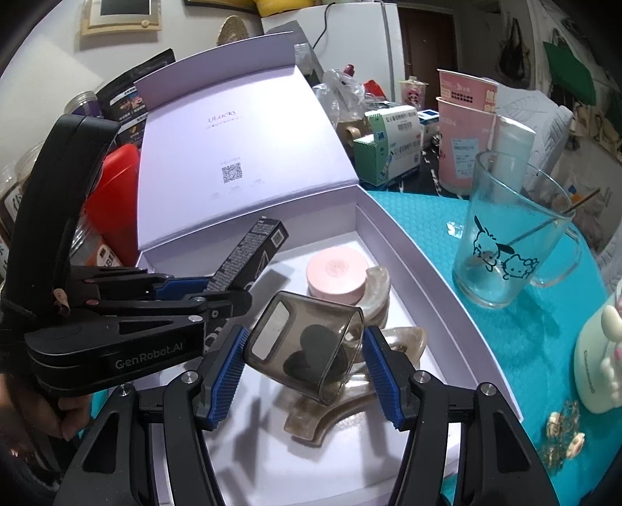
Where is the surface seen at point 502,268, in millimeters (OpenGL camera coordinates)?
(136, -2, -125)

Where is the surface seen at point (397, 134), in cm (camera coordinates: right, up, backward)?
(12.3, 17.6, -27.0)

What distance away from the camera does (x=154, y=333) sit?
7.5cm

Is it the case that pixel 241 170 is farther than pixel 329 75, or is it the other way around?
pixel 329 75

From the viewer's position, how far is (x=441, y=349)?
0.13 m

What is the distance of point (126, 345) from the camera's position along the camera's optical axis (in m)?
0.06

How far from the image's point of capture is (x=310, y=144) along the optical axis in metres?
0.21

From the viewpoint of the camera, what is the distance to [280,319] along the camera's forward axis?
11.0cm

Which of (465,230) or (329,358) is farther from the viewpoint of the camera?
(465,230)

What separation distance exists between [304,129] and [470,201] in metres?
0.17

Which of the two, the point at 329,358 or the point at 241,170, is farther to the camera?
the point at 241,170

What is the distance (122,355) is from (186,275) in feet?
0.58

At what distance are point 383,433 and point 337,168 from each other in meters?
0.22

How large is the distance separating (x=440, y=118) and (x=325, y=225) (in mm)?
227

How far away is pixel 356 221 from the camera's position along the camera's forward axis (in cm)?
23.8

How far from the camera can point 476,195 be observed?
0.418 ft

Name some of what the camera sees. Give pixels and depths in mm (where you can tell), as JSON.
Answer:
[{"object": "pink round compact", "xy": [336, 274], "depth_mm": 183}, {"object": "smoky clear case", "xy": [306, 343]}, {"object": "box lid", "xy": [241, 155], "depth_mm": 212}, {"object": "spoon", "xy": [530, 232]}]

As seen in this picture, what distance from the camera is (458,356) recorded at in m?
0.12
